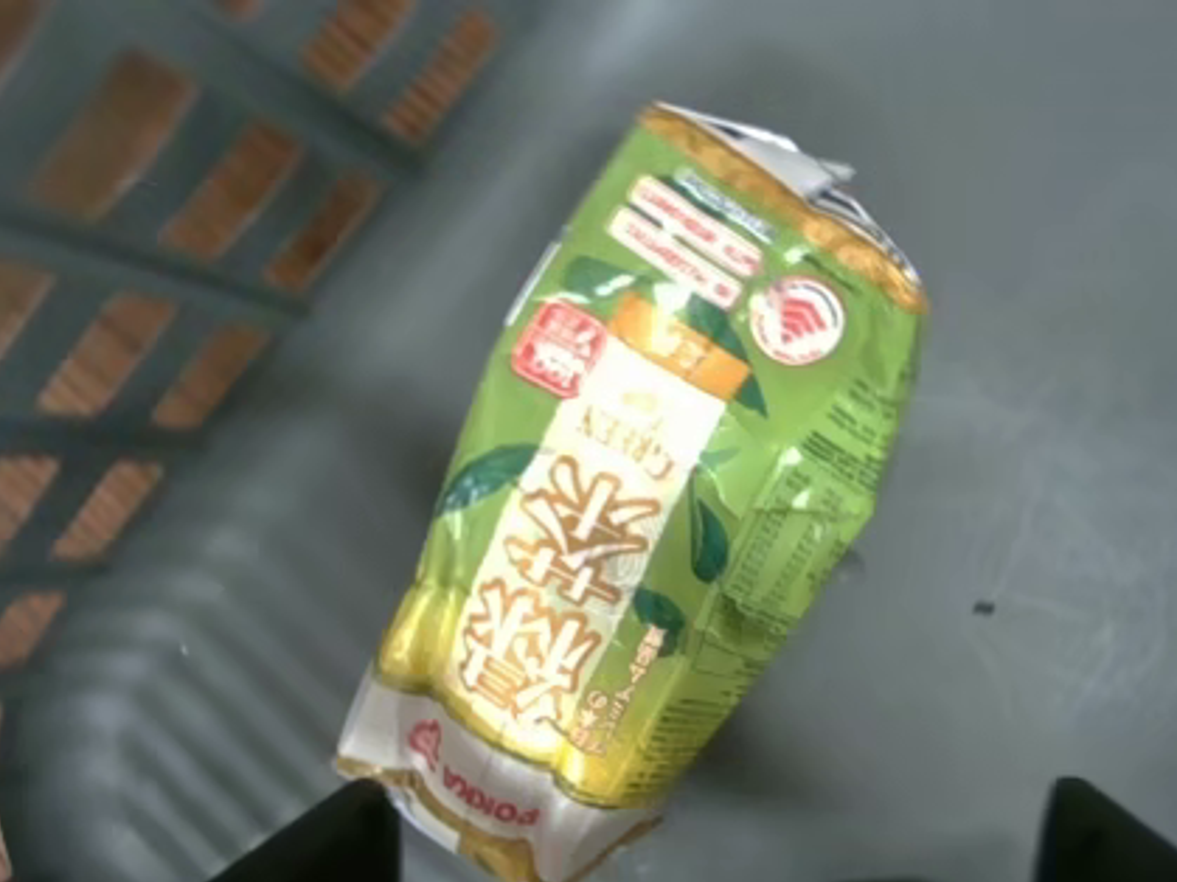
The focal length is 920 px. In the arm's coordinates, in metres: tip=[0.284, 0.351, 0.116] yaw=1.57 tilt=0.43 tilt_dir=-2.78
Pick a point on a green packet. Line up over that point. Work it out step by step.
Green packet: pixel (692, 389)
Spot straight below the gripper: (761, 668)
Error right in the picture ≈ -0.010 m
Error up in the picture ≈ 0.050 m
Picture right, in the arm's axes = (cos(yaw), sin(yaw)) = (cos(1.57), sin(1.57)) = (0.001, 1.000)
Picture up, in the arm's axes = (-sin(yaw), cos(yaw)) = (-1.000, 0.001)
Move = error right * picture right + error up * picture up = -0.010 * (0.001, 1.000) + 0.050 * (-1.000, 0.001) = (-0.050, -0.010) m
New position = tip + move = (0.284, 0.351) + (-0.050, -0.010) = (0.234, 0.341) m
Length of the move = sqrt((-0.050)^2 + (-0.010)^2) = 0.051 m
Lined up to begin with (within 0.02 m)? 0.051 >= 0.02, so no
